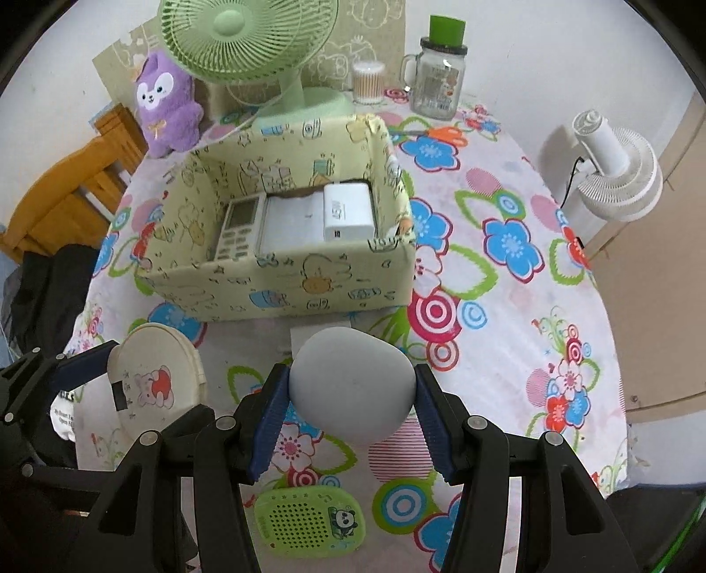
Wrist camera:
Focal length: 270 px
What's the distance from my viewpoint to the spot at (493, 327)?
approx. 22.5 centimetres
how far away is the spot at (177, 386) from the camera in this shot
approx. 11.0 centimetres
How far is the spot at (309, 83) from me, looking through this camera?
approx. 38.9 centimetres
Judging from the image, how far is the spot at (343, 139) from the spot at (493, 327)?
approx. 22.3 centimetres
